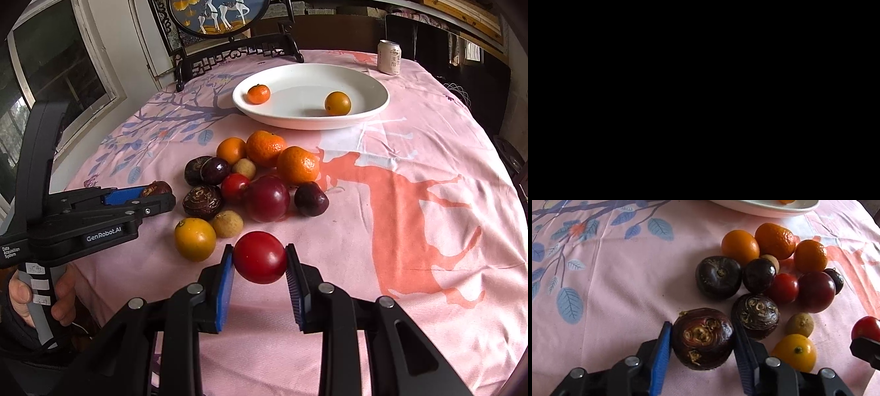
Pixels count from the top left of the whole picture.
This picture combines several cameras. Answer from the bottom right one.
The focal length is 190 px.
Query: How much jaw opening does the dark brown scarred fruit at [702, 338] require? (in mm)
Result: The estimated width of the dark brown scarred fruit at [702, 338] is 38 mm.
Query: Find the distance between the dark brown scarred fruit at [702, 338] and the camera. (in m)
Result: Measured from the camera, the dark brown scarred fruit at [702, 338] is 0.104 m away.
